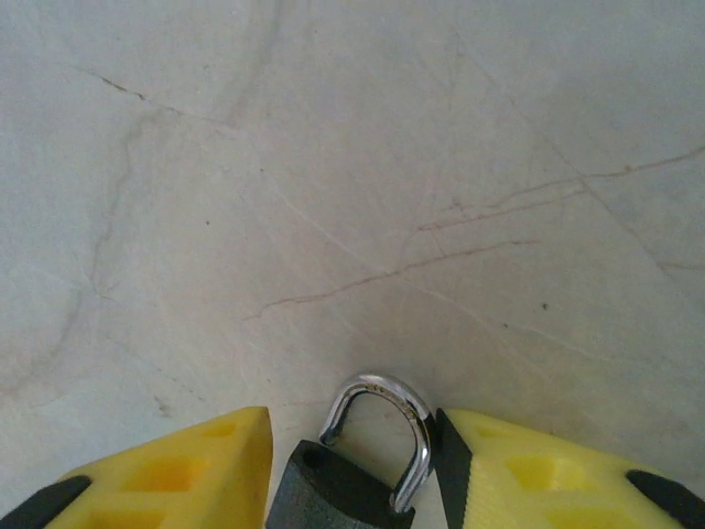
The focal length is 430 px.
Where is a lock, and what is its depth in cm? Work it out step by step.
Pixel: (324, 493)
Opposite edges: (301, 441), (418, 488)
Apparent span = sqrt((418 - 301)^2 + (488 - 441)^2) = 126 px
Physical span ≈ 3.0 cm
Distance = focal length * physical span / apparent span = 430 * 3.0 / 126 = 10.2 cm
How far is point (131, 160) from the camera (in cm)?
12.1
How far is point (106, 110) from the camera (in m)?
0.121
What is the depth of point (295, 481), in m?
0.098
